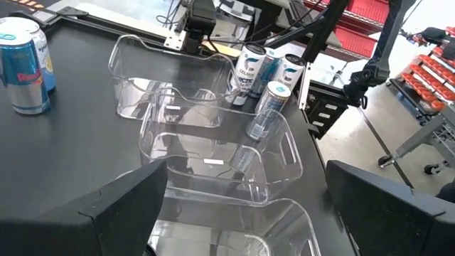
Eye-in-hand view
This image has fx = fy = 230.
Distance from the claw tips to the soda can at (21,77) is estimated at 433 mm.
